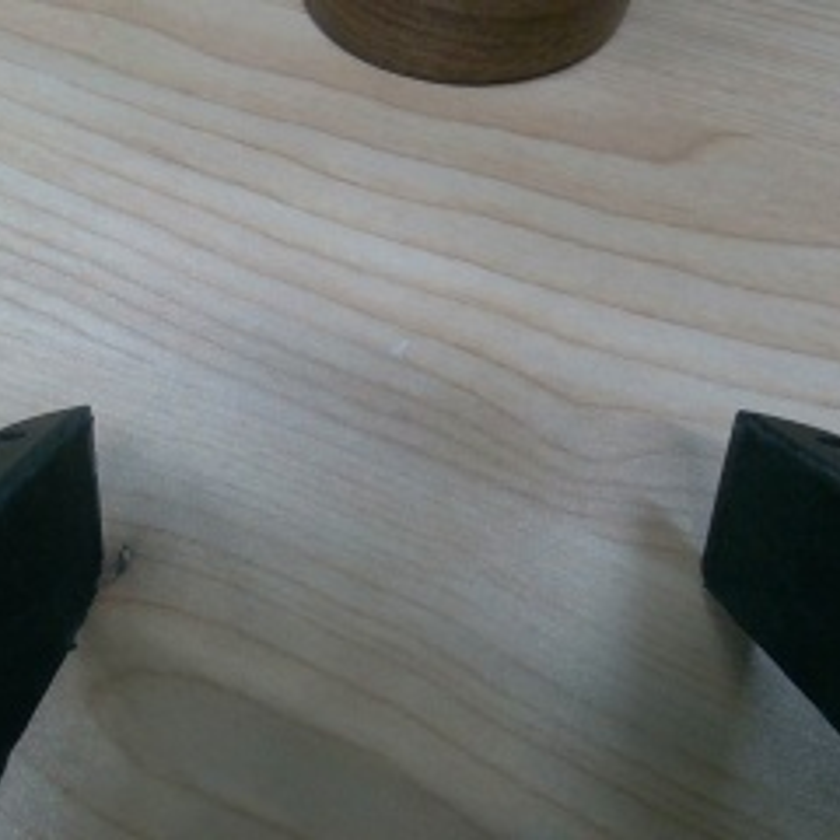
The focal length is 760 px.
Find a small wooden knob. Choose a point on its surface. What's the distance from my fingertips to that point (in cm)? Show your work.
Where the fingertips would meet: pixel (388, 463), depth ≈ 11.2 cm
Small wooden knob: pixel (460, 43), depth ≈ 13.6 cm
Forward = object depth − fingertip depth = 13.6 − 11.2 = 2.4 cm
Right of the fingertips ≈ 1.5 cm
Down from the fingertips ≈ -7.4 cm
Total distance = √(forward² + right² + down²) = √(2.4² + 1.5² + (-7.4)²) = 7.9 cm
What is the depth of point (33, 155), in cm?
13.6
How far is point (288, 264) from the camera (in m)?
0.124
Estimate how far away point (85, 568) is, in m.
0.090
